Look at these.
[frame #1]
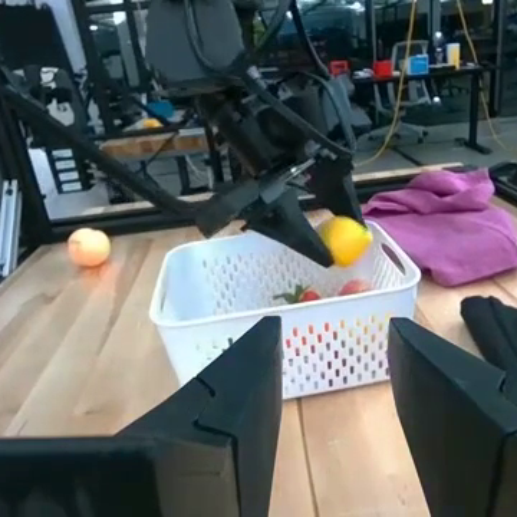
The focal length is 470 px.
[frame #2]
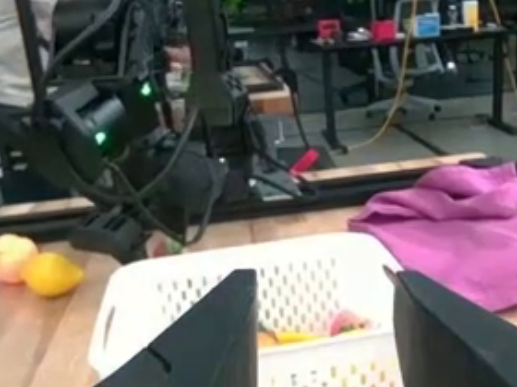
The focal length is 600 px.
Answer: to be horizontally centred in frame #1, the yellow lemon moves left.
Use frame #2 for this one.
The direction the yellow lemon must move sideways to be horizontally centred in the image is right.
